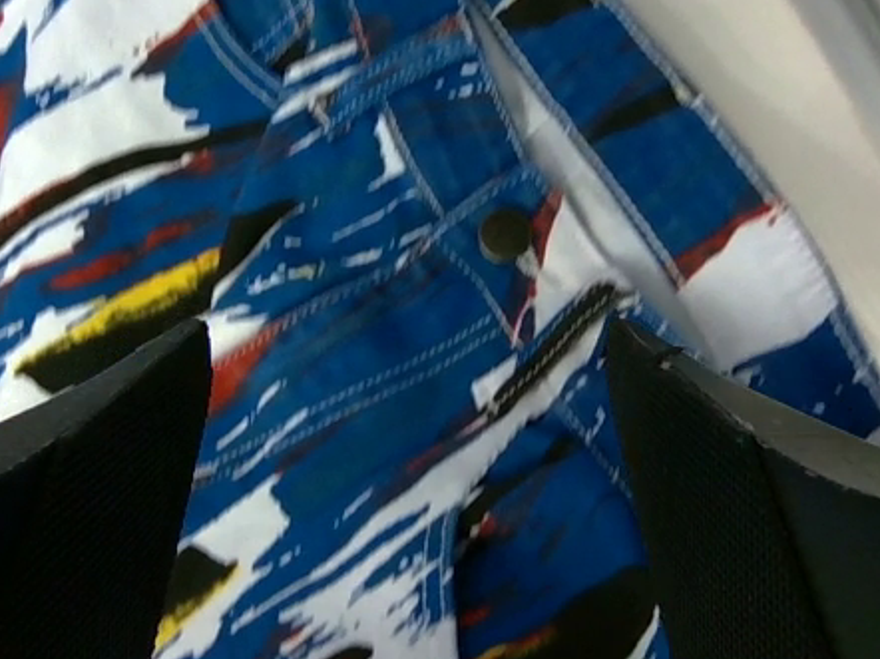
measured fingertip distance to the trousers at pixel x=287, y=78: 15.3 centimeters
